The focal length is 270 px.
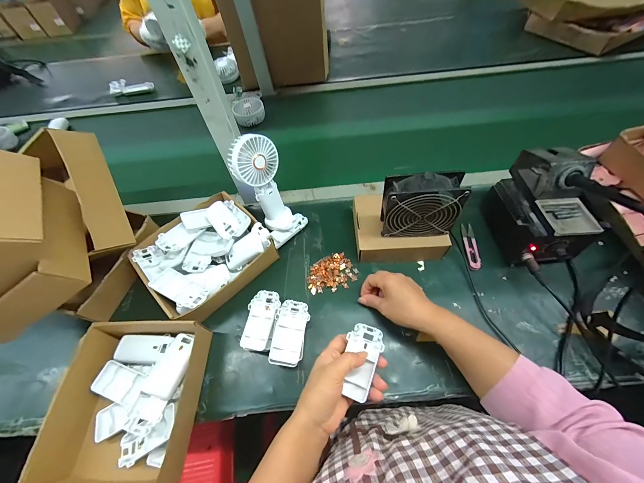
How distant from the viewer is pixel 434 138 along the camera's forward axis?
1.09 meters

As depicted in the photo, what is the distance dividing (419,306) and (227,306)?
0.34 m

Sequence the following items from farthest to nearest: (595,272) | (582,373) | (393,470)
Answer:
(595,272), (582,373), (393,470)

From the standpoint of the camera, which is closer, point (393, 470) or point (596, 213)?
point (393, 470)

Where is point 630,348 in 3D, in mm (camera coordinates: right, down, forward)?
(477, 165, 418)

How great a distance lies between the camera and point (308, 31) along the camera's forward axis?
74.5cm

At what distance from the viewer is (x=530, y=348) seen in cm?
42.4

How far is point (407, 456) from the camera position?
26.2 cm

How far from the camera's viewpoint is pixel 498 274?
1.602 feet

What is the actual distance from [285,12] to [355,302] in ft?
2.52

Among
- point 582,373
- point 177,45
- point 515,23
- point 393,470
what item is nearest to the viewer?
point 393,470

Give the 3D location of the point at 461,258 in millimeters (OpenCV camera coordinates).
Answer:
(264, 32, 510)

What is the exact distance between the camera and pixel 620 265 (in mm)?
473

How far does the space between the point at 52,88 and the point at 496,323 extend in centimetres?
174.5

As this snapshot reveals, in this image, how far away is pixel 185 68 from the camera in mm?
374

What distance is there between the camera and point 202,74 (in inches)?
14.97

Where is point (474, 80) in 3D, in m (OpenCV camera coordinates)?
(0.574, -0.606, 1.017)

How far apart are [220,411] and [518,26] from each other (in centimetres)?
155.6

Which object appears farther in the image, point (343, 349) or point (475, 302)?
point (475, 302)

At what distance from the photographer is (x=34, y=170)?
0.40 meters

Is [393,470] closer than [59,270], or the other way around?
[393,470]

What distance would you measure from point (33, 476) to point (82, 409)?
78 mm

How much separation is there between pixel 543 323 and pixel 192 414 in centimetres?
56.9
